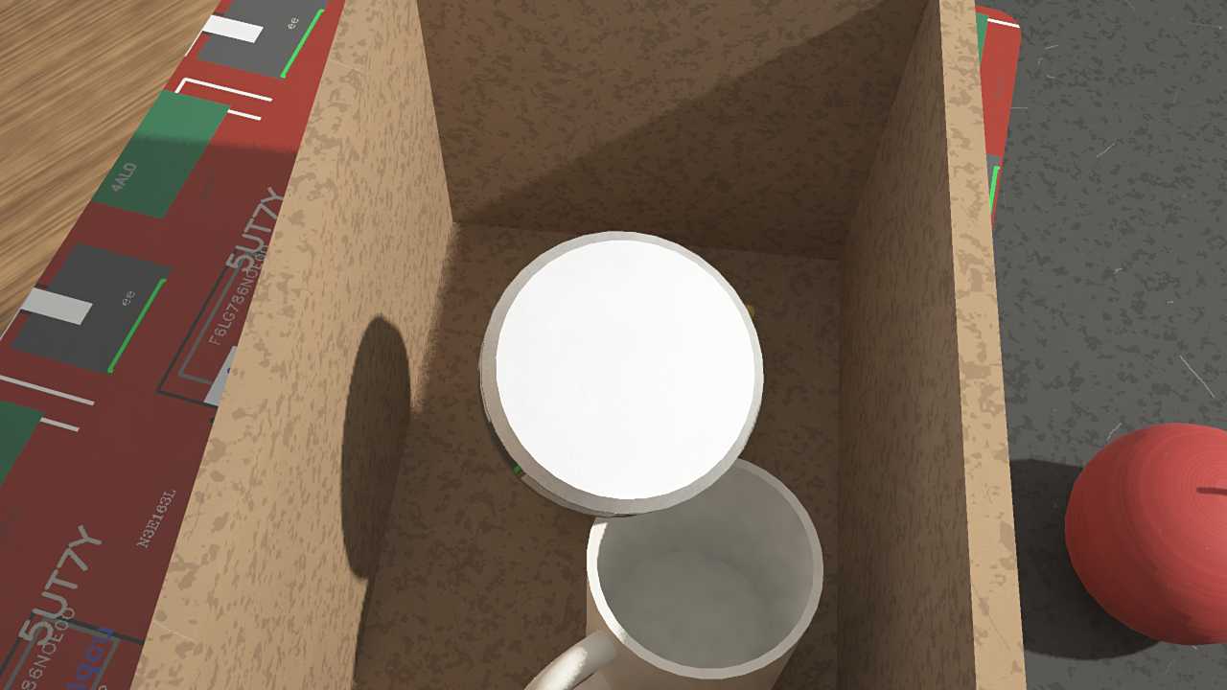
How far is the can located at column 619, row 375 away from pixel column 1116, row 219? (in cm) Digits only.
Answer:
32
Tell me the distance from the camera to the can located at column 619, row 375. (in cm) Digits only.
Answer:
34
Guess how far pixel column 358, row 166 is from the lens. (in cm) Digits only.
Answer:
36
